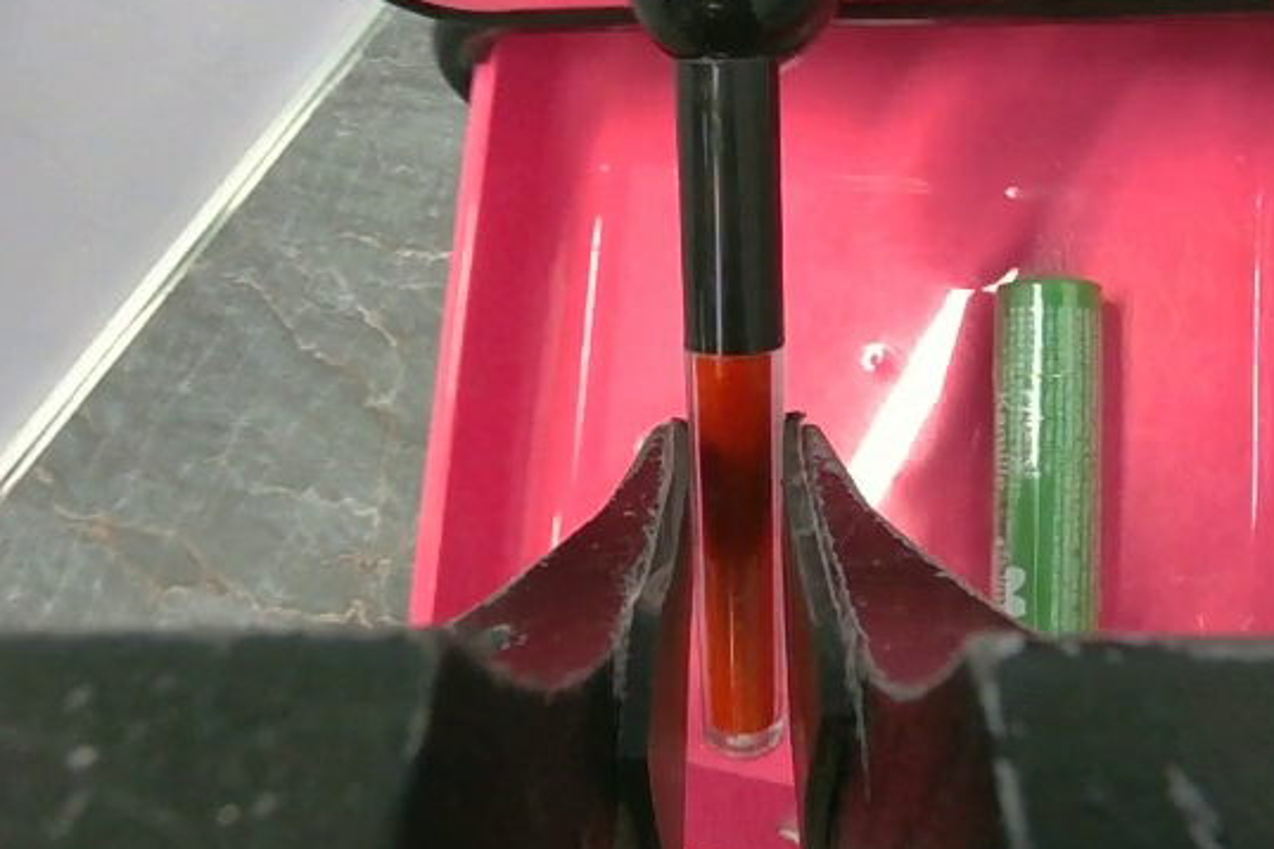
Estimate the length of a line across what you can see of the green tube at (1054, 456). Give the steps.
Physical size ≈ 1.7 cm
Edge pixels: (998, 455), (1098, 457)
Apparent size = sqrt((1098 - 998)^2 + (457 - 455)^2) = 100 px
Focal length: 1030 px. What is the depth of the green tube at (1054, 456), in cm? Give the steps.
Depth = focal length * physical size / apparent size = 1030 * 1.7 / 100 = 17.5 cm
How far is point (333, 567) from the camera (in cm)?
32.0
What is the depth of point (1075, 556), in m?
0.175
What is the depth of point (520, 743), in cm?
4.6
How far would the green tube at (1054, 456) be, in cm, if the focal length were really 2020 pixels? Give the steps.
Depth = focal length * physical size / apparent size = 2020 * 1.7 / 100 = 34.3 cm
